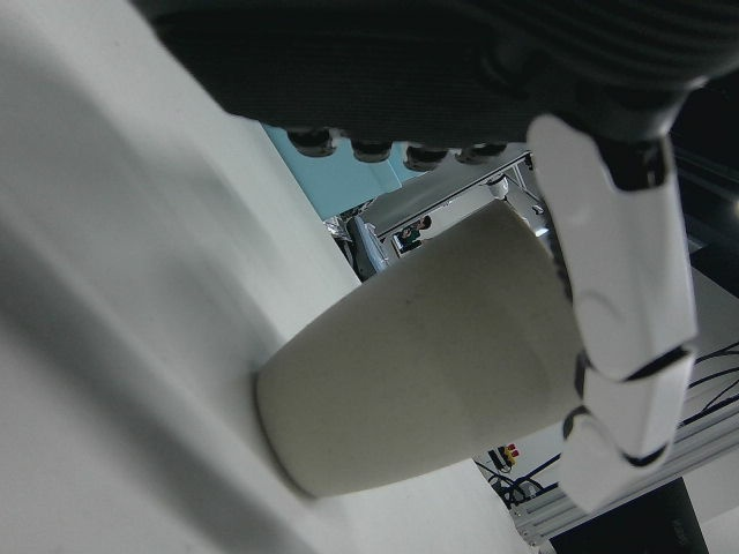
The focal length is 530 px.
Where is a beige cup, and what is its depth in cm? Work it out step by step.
Location: (442, 362)
Opposite edges: (368, 280), (473, 454)
Apparent span = sqrt((473 - 368)^2 + (454 - 280)^2) = 203 px
Real span ≈ 6.5 cm
Depth = focal length * real span / apparent span = 530 * 6.5 / 203 = 17.0 cm
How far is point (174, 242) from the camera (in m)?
0.190
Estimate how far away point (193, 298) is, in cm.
18.1
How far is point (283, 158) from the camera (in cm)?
50.9
